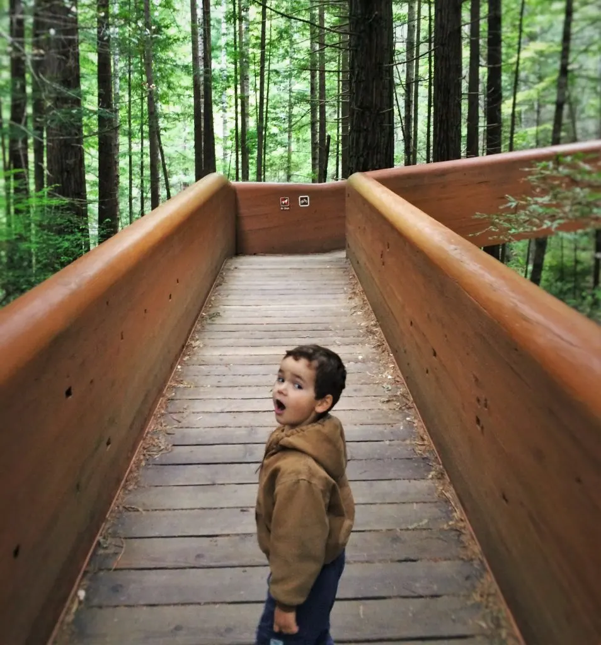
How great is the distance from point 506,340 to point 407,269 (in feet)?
6.14

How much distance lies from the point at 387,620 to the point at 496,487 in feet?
2.05

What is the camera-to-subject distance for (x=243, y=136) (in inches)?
672

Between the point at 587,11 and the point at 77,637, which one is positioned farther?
the point at 77,637

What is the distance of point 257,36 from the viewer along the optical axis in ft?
58.9

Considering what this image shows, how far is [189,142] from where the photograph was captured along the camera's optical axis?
29.3m

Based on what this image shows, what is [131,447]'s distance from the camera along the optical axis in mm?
3109

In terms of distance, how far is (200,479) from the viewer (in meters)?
3.01

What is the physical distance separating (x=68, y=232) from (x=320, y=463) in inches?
121

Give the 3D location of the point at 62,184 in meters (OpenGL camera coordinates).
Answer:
(-1.75, 1.02, -4.39)

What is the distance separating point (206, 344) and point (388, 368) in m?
1.50

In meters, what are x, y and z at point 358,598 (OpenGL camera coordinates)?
(0.22, -1.04, -2.24)

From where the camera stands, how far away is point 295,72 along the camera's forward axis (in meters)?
19.8

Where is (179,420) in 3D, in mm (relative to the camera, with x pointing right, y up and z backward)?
(-733, -592, -3609)

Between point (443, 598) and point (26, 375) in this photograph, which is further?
point (443, 598)

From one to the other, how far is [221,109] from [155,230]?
18.8m

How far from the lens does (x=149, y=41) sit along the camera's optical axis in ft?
29.7

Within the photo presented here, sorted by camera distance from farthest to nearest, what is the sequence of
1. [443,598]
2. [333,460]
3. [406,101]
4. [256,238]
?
[406,101] → [256,238] → [443,598] → [333,460]

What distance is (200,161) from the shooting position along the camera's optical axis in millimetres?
16047

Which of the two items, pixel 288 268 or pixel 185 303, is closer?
pixel 185 303

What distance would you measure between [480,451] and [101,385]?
1613 mm

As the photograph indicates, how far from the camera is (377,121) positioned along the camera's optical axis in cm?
818

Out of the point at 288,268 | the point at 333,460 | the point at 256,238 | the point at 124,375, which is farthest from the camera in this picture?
the point at 256,238
